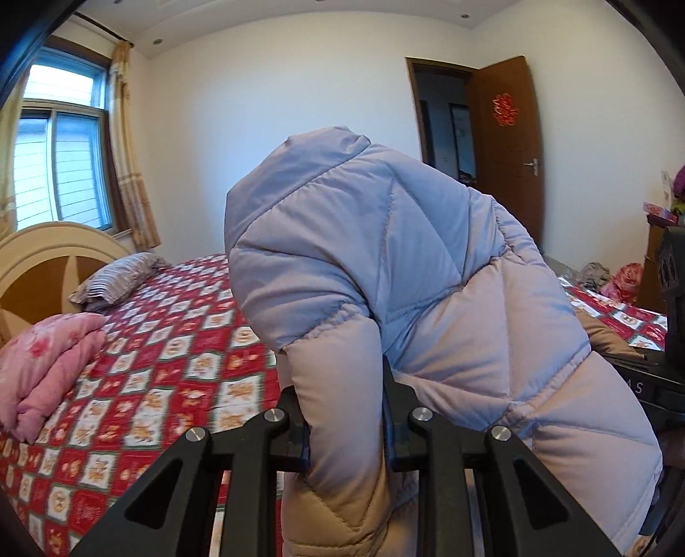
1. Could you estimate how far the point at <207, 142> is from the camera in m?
1.74
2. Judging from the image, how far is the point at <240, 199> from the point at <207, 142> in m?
2.34
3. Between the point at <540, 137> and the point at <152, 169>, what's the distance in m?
3.35
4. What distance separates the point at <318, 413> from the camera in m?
0.08
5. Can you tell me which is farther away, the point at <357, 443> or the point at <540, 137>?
point at <540, 137>
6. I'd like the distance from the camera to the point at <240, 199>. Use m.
0.10
